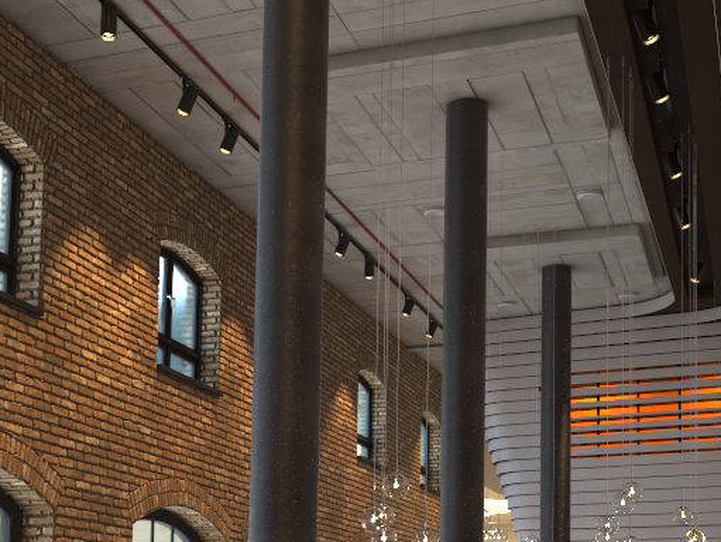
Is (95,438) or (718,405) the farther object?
(718,405)

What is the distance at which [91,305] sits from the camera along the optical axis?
37.0ft

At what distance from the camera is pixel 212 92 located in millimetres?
11852

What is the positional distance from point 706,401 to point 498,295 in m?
3.44

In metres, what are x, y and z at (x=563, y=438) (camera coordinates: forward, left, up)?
(16.00, -2.57, -2.12)

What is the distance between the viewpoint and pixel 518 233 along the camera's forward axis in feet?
52.0

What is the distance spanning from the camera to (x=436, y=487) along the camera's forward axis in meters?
23.6

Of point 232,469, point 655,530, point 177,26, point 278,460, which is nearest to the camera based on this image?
point 278,460

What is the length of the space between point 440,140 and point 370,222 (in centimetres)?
293

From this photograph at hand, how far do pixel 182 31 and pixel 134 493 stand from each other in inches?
166

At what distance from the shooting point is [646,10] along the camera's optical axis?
1012 centimetres

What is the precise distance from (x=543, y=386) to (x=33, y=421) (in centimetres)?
796

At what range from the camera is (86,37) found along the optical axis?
10.8 metres

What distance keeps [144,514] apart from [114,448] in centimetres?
88

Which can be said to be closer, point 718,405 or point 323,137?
point 323,137

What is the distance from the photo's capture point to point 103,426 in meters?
11.2

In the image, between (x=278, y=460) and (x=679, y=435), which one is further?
(x=679, y=435)

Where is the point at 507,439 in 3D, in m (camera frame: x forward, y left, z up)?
(19.57, -2.29, -2.61)

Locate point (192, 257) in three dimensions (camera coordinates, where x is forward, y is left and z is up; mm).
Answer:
(13761, 1831, 152)

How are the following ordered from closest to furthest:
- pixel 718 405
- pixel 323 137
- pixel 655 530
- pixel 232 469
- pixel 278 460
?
pixel 278 460, pixel 323 137, pixel 232 469, pixel 655 530, pixel 718 405

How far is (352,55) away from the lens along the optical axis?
36.5 feet

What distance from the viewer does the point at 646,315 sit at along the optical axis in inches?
744

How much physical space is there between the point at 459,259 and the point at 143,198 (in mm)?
3281
